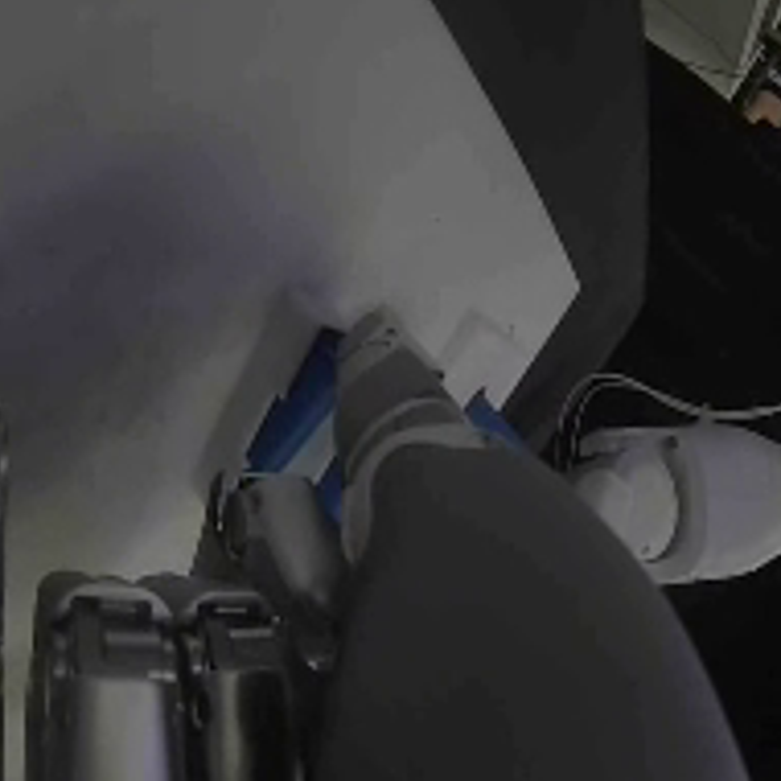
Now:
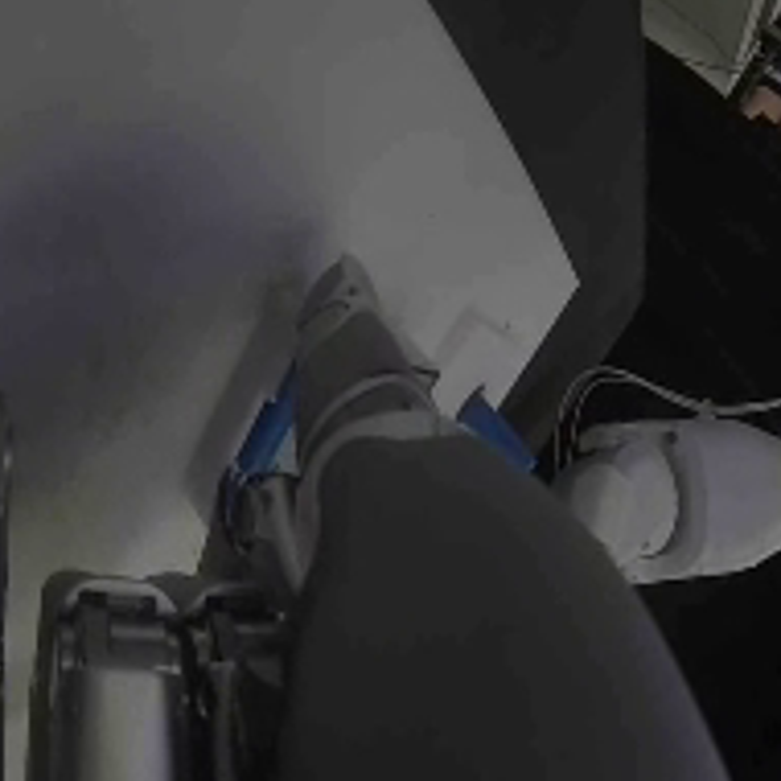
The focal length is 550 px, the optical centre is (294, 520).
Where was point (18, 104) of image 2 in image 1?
[40, 110]
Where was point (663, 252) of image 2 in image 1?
[665, 256]
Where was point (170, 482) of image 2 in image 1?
[179, 479]
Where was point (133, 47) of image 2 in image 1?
[152, 56]
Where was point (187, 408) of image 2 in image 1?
[196, 408]
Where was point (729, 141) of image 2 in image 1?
[732, 145]
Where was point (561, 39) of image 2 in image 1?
[565, 47]
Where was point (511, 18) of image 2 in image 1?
[517, 28]
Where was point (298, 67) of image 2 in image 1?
[309, 77]
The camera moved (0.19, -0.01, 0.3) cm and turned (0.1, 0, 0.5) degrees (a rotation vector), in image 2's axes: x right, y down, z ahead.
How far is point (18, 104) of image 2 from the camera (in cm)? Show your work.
In image 1: (40, 110)
Lens distortion: too large to triangulate
Estimated depth ≈ 6.5 cm
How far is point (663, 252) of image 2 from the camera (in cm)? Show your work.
In image 1: (665, 256)
Lens distortion: too large to triangulate
Estimated depth ≈ 96.6 cm
